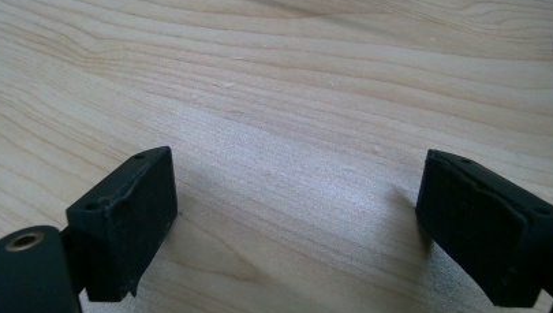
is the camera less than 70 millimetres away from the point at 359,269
no
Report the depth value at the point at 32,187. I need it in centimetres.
The camera is 10.1 centimetres from the point at 32,187.
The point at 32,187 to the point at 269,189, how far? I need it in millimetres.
~83 millimetres
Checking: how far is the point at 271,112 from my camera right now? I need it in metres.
It's about 0.117 metres away.
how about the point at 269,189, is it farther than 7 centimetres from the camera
yes
